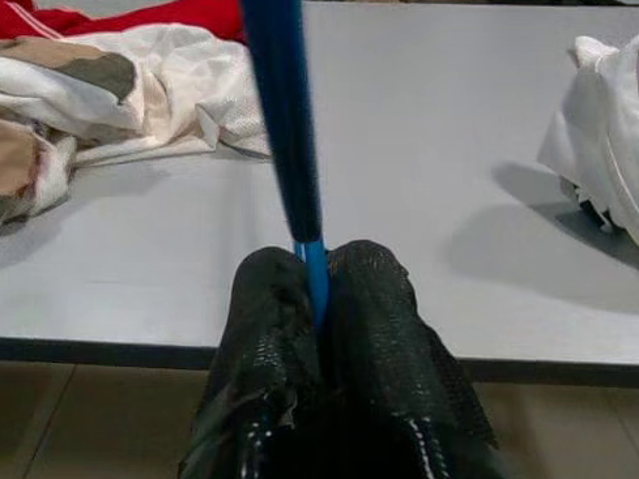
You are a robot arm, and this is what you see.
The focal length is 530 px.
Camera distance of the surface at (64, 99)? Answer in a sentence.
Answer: As far as I can tell, the surface at (64, 99) is 28.9 centimeters from the camera.
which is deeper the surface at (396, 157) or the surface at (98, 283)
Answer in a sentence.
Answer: Of the surface at (396, 157) and the surface at (98, 283), the more distant from the viewpoint is the surface at (396, 157).
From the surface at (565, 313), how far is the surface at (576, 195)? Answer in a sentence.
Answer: Between the surface at (565, 313) and the surface at (576, 195), the distance is 10.2 centimeters.
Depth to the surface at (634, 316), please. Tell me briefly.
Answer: The camera depth at the surface at (634, 316) is 25.4 centimeters.
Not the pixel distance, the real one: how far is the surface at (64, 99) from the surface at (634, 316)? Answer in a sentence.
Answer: The 3D distance between the surface at (64, 99) and the surface at (634, 316) comes to 31.6 centimeters.
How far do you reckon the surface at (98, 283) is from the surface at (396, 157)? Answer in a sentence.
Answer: The segment joining the surface at (98, 283) and the surface at (396, 157) has a length of 21.3 centimeters.
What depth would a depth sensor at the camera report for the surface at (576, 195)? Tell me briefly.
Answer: The surface at (576, 195) sits 32.3 centimeters from the camera.
